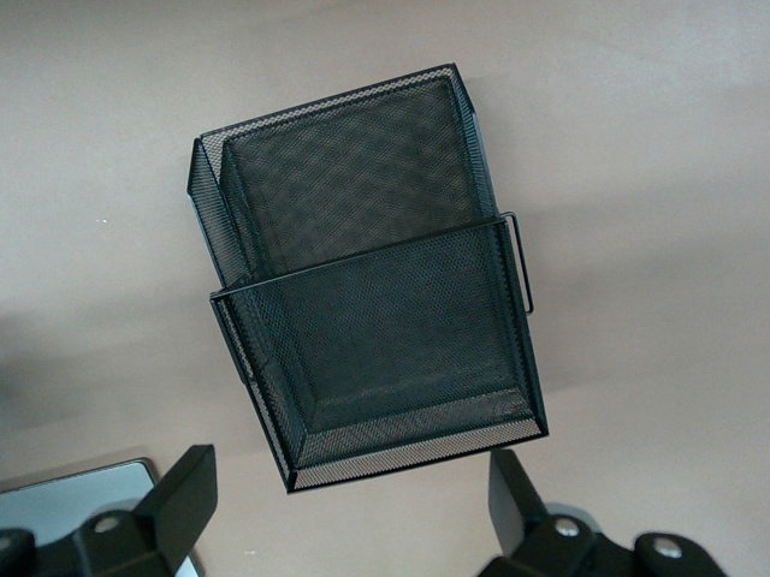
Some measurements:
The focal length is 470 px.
**Question:** Am I, at my fingertips, closer than 29 centimetres to the basket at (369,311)? Answer yes or no.
**Answer:** No

